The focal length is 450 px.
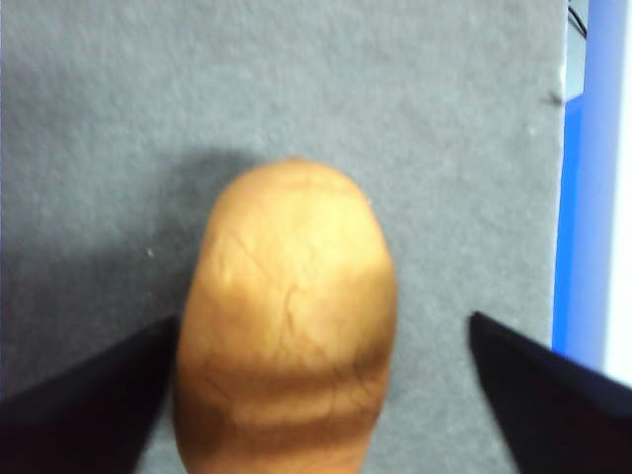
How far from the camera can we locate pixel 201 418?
0.325 feet

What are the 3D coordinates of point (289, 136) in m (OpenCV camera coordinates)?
(-0.012, -0.035, 0.156)

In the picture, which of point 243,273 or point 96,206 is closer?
point 243,273

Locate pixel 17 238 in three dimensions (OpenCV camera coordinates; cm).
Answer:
(-9.5, 0.0, 14.0)

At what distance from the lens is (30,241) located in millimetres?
141

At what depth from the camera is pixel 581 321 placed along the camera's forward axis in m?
0.193

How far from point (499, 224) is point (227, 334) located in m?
0.119

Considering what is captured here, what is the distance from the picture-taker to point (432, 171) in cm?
16.6

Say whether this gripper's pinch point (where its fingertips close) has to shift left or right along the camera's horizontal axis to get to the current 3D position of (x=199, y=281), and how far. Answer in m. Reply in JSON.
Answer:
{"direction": "left", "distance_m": 0.028}

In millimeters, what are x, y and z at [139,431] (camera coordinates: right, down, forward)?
(-44, 47, 108)

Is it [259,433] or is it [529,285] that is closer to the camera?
[259,433]

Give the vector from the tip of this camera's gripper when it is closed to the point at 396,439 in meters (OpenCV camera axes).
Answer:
(0.027, 0.047, 0.032)

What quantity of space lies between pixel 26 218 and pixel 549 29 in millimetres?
199

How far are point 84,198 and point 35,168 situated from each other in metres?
0.017

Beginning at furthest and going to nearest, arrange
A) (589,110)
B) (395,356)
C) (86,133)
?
(589,110) → (395,356) → (86,133)

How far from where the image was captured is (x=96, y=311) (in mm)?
145

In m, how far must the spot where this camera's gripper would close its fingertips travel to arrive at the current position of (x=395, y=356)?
0.044

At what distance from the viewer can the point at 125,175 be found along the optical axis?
146 millimetres

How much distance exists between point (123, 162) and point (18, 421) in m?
0.091

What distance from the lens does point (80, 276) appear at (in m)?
0.144

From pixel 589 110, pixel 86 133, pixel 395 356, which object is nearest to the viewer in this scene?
pixel 86 133

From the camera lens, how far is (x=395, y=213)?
0.537ft

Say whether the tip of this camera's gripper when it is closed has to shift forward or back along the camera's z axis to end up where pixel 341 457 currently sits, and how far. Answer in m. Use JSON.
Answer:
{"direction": "back", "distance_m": 0.028}

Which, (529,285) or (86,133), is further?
(529,285)

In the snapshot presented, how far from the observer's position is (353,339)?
102 mm

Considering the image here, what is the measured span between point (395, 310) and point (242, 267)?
0.044 meters
